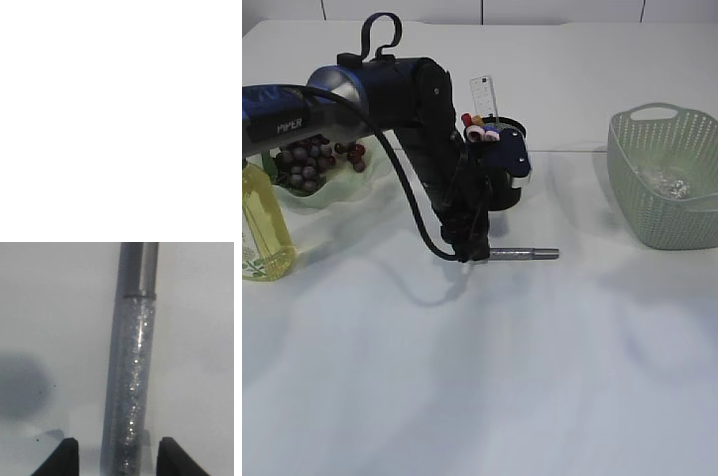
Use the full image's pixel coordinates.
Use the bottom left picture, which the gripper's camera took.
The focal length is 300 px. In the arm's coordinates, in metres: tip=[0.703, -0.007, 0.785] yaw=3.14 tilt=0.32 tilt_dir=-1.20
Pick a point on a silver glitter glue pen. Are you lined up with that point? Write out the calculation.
Silver glitter glue pen: pixel (130, 402)
Going straight down, the gripper lands at: (120, 450)
Gap right in the picture: about 0.004 m
Gap up in the picture: about 0.021 m
Picture right, in the arm's axes = (cos(yaw), sin(yaw)) = (cos(3.14), sin(3.14)) = (-1.000, 0.002)
Picture up, in the arm's axes = (-sin(yaw), cos(yaw)) = (-0.002, -1.000)
Move = gap right * picture right + gap up * picture up = 0.004 * (-1.000, 0.002) + 0.021 * (-0.002, -1.000) = (-0.004, -0.021) m
New position = tip + move = (0.703, -0.007) + (-0.004, -0.021) = (0.699, -0.028) m
Distance to move = sqrt((-0.004)^2 + (-0.021)^2) = 0.021 m
Lined up (within 0.02 m)? 0.021 >= 0.02, so no
